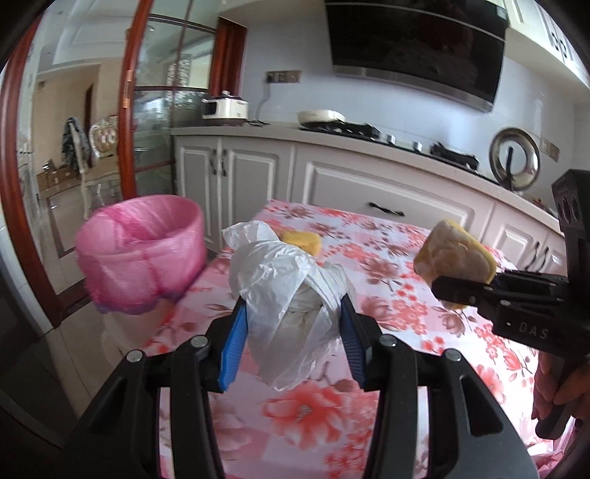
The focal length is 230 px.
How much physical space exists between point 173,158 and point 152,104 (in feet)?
1.35

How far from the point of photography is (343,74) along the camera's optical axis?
0.98 metres

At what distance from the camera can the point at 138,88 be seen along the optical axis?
0.82 meters

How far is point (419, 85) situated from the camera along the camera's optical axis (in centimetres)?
81.2

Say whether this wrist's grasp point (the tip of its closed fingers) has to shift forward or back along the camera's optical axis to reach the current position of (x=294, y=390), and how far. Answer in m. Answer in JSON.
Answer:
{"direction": "forward", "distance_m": 0.058}

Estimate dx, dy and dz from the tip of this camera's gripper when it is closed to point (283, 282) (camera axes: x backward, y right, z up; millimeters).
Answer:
(25, -5, 16)

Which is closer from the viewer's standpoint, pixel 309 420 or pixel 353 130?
pixel 309 420

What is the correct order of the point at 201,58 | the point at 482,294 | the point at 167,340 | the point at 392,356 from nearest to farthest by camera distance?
the point at 392,356 < the point at 482,294 < the point at 167,340 < the point at 201,58

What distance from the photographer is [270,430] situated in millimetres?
148

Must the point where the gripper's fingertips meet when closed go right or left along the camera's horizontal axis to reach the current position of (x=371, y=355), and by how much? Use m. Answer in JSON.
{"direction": "right", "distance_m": 0.026}

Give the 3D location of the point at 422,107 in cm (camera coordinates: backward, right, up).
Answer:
(-91.6, 68.6, 72.5)

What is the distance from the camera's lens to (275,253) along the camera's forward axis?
0.11 meters

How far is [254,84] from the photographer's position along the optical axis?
50.65 inches

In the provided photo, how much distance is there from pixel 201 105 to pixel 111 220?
4.458 feet

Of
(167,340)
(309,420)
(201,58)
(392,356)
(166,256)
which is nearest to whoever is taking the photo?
(392,356)

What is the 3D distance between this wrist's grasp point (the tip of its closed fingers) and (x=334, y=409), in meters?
0.14

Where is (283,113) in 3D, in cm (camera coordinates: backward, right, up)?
(-130.0, -7.2, 83.3)

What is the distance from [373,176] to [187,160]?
37.12 inches

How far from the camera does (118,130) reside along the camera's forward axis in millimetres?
818

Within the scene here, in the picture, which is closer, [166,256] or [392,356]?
[392,356]

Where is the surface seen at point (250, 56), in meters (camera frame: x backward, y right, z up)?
(-1.200, -0.316, 1.324)

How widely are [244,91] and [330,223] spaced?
1.37 m

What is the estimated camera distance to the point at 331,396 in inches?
7.24

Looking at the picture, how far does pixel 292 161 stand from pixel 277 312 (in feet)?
2.56

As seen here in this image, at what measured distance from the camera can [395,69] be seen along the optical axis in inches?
31.68

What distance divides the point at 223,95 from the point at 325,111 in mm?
612

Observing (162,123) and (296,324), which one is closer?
(296,324)
